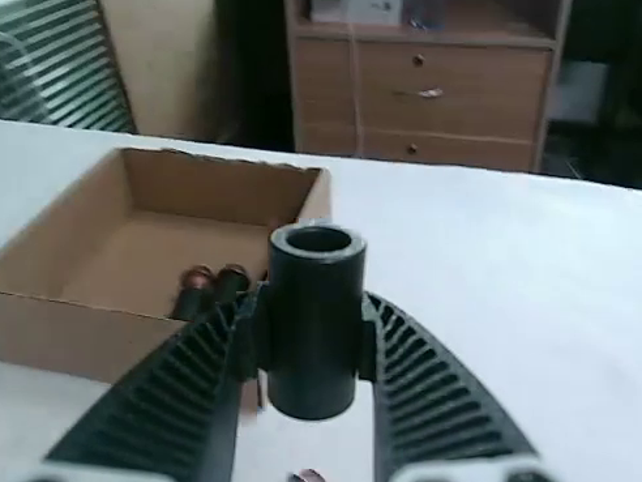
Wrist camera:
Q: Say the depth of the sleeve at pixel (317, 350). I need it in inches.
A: 5.0 inches
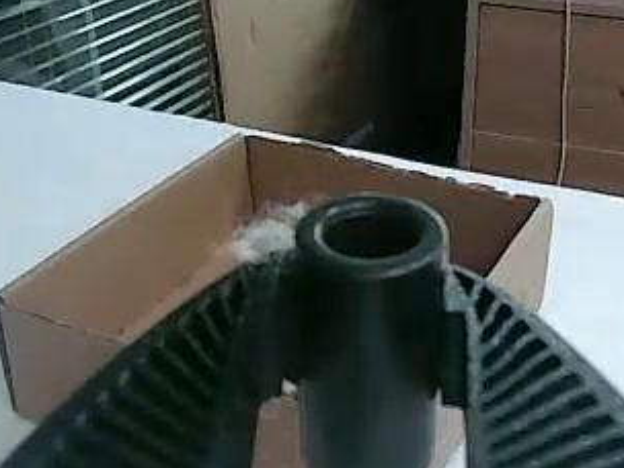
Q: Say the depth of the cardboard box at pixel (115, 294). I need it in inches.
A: 14.7 inches
